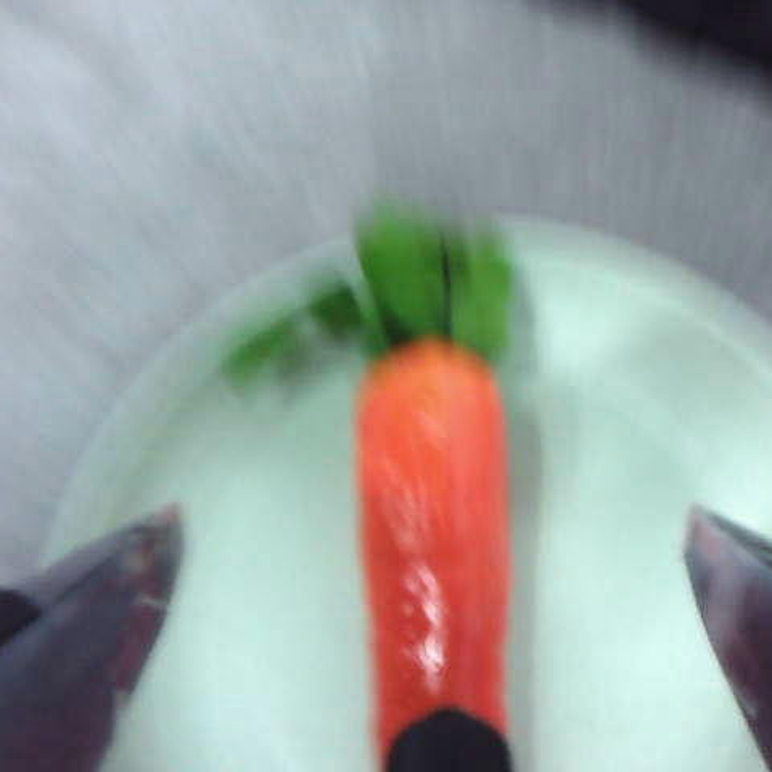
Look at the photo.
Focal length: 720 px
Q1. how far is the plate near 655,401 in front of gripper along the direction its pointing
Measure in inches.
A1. approximately 3.0 inches

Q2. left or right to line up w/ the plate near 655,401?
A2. right

